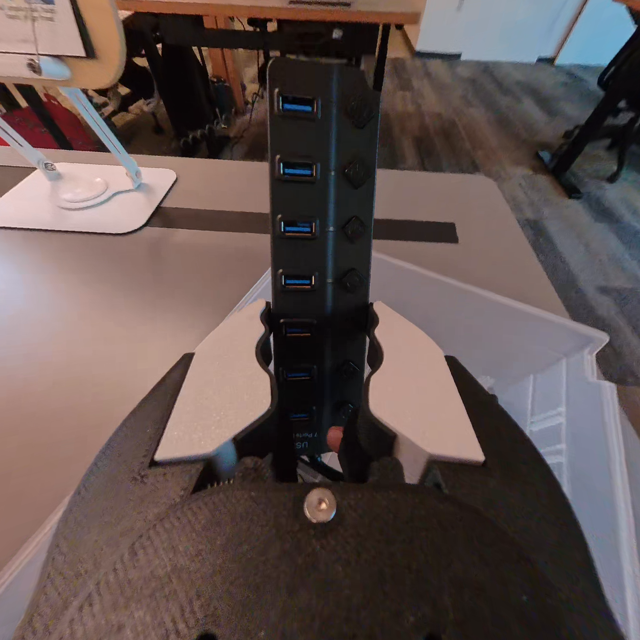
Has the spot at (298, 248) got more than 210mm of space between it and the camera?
No
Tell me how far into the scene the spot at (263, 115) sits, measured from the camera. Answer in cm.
About 224.5cm
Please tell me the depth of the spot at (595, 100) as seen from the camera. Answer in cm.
About 256.6cm
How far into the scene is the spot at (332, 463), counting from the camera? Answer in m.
About 0.202m
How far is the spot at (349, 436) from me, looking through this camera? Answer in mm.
About 133mm
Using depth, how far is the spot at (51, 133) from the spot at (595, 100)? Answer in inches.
About 167.9in
